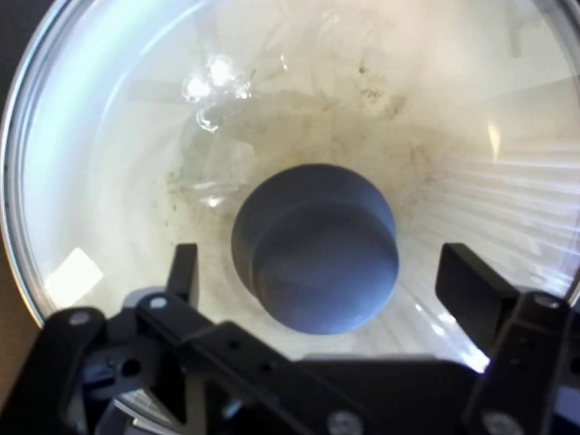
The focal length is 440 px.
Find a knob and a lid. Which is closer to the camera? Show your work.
Knob: pixel (322, 253), depth ≈ 15.5 cm
Lid: pixel (307, 121), depth ≈ 25.8 cm
Depths: 15.5 < 25.8
Closer to the camera: knob
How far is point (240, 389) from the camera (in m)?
0.08
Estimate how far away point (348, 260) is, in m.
0.15
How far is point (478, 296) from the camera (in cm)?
13.5
